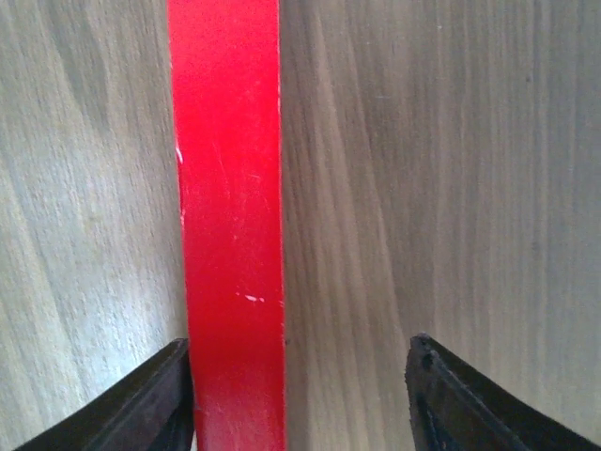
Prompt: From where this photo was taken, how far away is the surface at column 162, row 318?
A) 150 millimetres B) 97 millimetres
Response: B

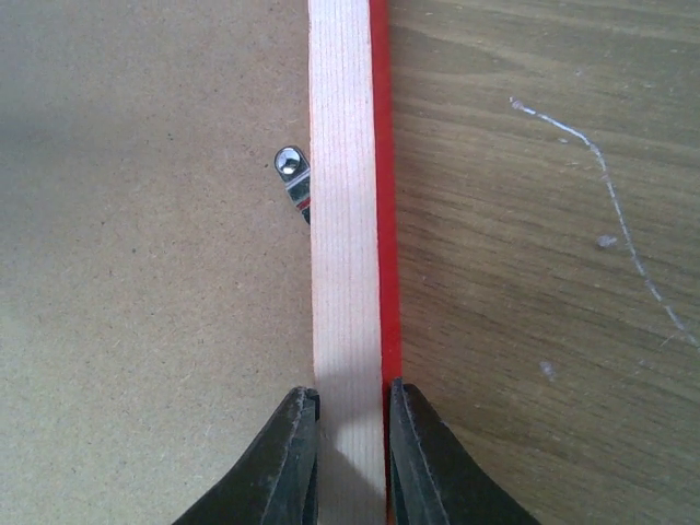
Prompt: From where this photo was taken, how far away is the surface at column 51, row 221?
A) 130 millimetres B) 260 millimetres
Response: A

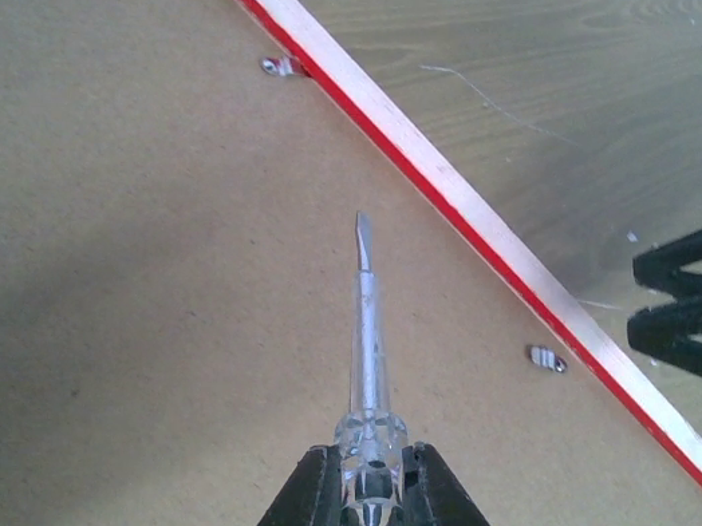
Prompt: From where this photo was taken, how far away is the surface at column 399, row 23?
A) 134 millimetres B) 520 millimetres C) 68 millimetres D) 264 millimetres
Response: D

